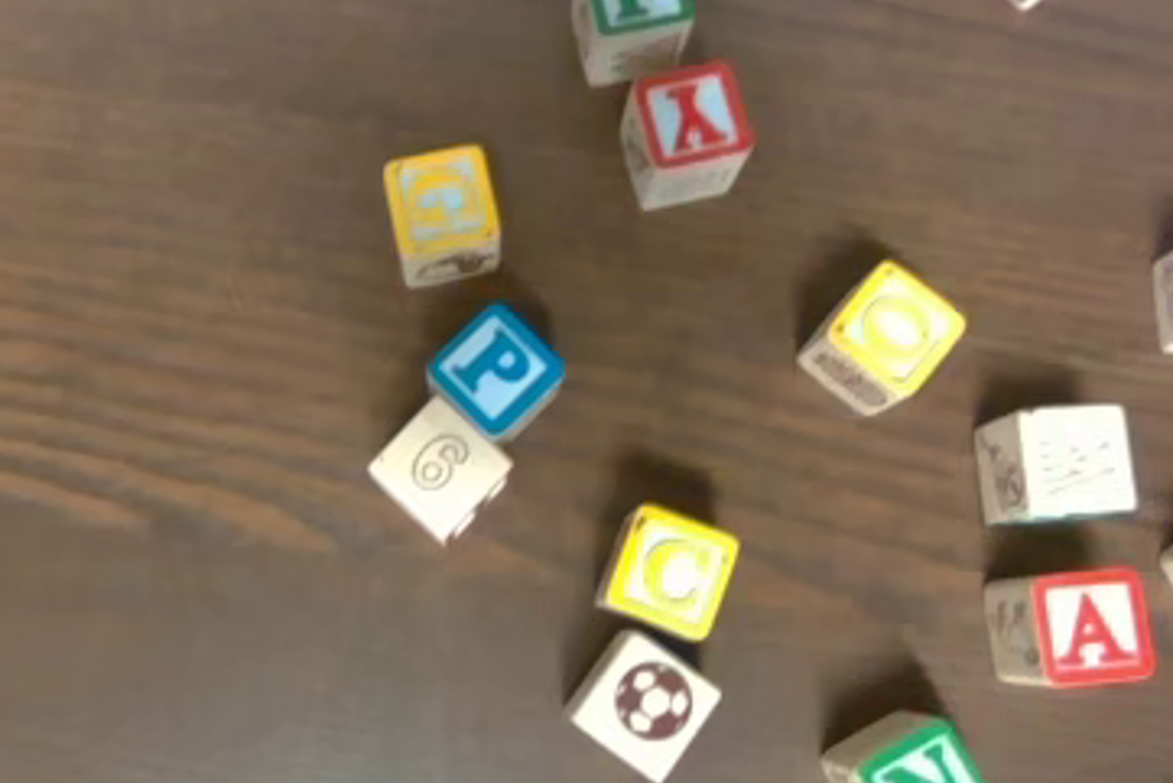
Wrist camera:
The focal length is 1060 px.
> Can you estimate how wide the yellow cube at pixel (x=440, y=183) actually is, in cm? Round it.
I'd put it at 3 cm.
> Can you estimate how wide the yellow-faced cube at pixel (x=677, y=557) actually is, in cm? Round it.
I'd put it at 3 cm.
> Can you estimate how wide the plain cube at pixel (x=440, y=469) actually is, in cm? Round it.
I'd put it at 3 cm.
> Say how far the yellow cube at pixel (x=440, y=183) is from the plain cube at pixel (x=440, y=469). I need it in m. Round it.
It comes to 0.09 m.
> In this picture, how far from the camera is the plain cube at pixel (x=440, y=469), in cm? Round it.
Looks like 30 cm.
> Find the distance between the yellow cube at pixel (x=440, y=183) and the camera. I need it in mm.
Estimated at 311 mm.
